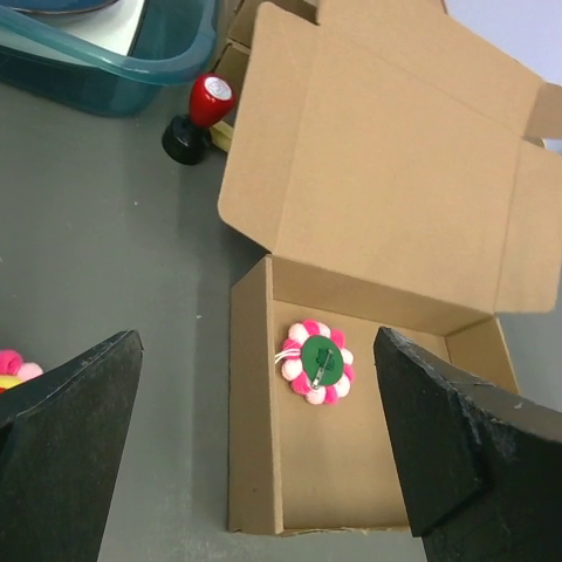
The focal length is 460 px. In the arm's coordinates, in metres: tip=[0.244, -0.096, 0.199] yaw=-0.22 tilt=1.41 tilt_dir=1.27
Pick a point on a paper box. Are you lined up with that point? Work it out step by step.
Paper box: at (388, 223)
Spot straight below the gripper: (118, 438)
Error right in the image ≈ 0.175 m
Error up in the image ≈ 0.175 m
Image right, in the arm's axes = (cos(yaw), sin(yaw)) = (cos(-0.22), sin(-0.22)) = (0.976, -0.218)
Image up, in the arm's axes = (-sin(yaw), cos(yaw)) = (0.218, 0.976)
Move = error right × image right + error up × image up = 0.175 × (0.976, -0.218) + 0.175 × (0.218, 0.976) = (0.209, 0.133) m
New position = tip + move = (0.244, -0.096) + (0.209, 0.133) = (0.453, 0.037) m
Length of the move = √(0.209² + 0.133²) = 0.248 m
Lined up (within 0.02 m)? 0.248 ≥ 0.02, so no
